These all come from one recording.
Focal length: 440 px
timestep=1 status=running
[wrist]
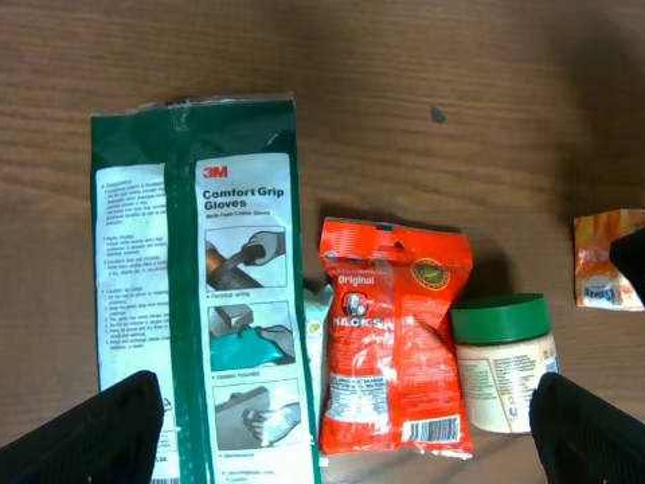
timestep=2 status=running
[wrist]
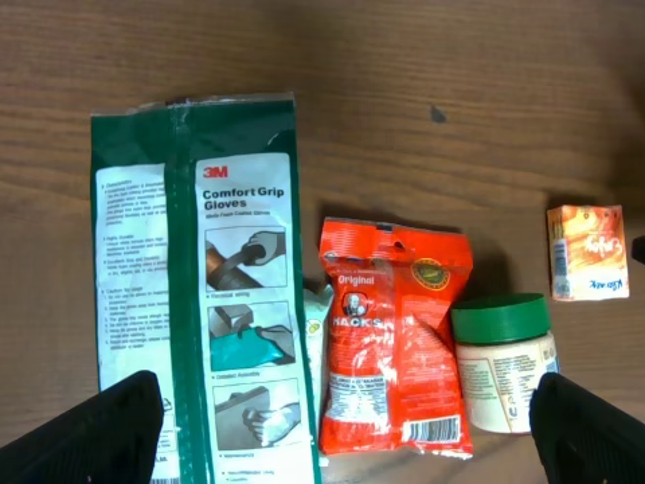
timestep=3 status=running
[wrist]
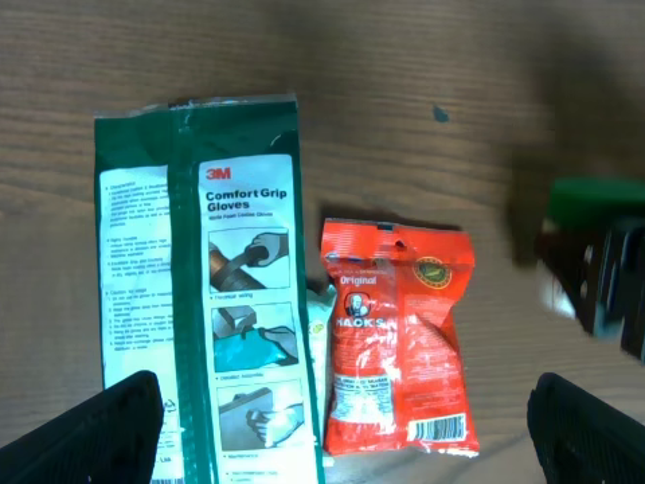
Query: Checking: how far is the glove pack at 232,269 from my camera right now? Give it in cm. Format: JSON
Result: {"estimate_cm": 27.3}
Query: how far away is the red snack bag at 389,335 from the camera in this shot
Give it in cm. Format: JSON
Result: {"estimate_cm": 29.0}
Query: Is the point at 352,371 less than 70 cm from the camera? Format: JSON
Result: {"estimate": true}
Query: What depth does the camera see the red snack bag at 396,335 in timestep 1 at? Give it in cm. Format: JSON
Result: {"estimate_cm": 28.8}
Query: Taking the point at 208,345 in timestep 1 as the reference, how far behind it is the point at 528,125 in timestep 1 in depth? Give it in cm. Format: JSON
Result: {"estimate_cm": 9.5}
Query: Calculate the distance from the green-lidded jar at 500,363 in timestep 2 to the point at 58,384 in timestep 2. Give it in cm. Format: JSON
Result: {"estimate_cm": 28.5}
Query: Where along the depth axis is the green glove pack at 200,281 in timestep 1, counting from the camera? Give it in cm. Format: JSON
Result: {"estimate_cm": 27.1}
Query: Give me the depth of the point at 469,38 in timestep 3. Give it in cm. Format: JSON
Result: {"estimate_cm": 35.8}
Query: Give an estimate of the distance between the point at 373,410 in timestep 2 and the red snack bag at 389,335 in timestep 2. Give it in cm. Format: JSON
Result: {"estimate_cm": 5.1}
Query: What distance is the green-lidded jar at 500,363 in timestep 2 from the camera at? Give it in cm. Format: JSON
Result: {"estimate_cm": 27.3}
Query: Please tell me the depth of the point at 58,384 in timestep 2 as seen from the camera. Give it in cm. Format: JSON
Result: {"estimate_cm": 28.7}
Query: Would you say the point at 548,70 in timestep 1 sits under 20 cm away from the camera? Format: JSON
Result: {"estimate": false}
